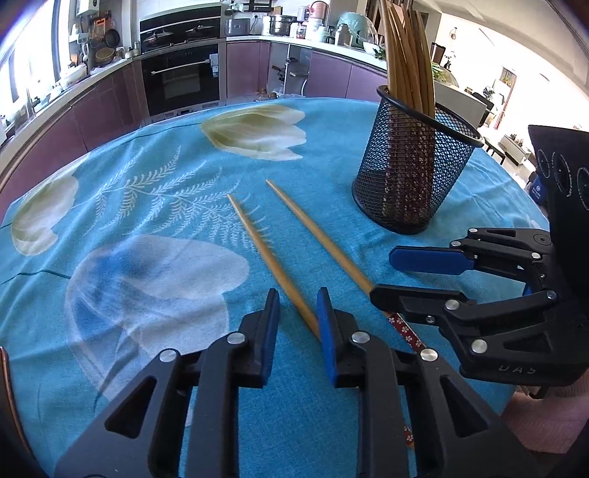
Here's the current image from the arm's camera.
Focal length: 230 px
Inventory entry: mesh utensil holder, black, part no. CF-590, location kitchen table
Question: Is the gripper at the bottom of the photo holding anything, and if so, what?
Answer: Nothing clearly held

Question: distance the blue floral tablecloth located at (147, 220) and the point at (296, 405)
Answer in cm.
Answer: Close to 16.3 cm.

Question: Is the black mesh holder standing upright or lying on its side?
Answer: The black mesh holder is standing upright.

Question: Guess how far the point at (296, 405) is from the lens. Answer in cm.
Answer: About 9.2 cm.

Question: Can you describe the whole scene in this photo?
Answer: A table covered with a blue, leaf- and petal-patterned cloth has chopstick-like wooden sticks lying on it, near a black mesh holder with more sticks inside. Black gripper parts reach in from the bottom and the right side. Behind the table is a kitchen with purple cabinets, a built-in oven and a cluttered counter.

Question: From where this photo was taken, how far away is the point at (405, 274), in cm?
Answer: I'd say 14.9 cm.

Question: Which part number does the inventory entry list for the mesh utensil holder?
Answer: The part number listed is CF-590.

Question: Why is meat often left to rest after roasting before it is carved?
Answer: Resting helps the meat keep more of its juices when it is cut.

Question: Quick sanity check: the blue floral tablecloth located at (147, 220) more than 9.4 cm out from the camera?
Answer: yes

